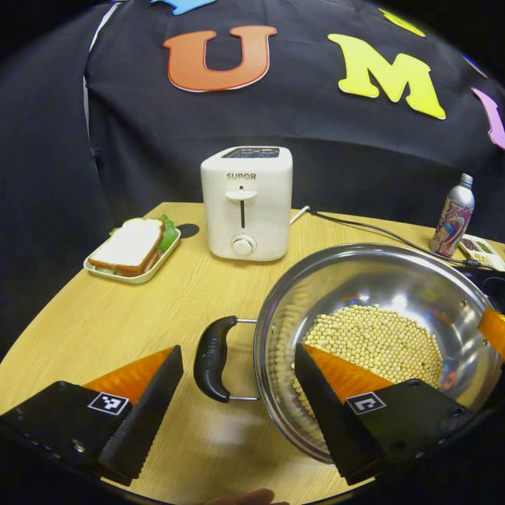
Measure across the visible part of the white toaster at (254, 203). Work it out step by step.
Physical span ≈ 10.8 cm
Edges: (204, 203), (290, 203)
Apparent span = 290 − 204 = 86 px
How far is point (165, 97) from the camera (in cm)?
41.5
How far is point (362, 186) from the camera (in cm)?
50.6
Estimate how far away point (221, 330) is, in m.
0.15
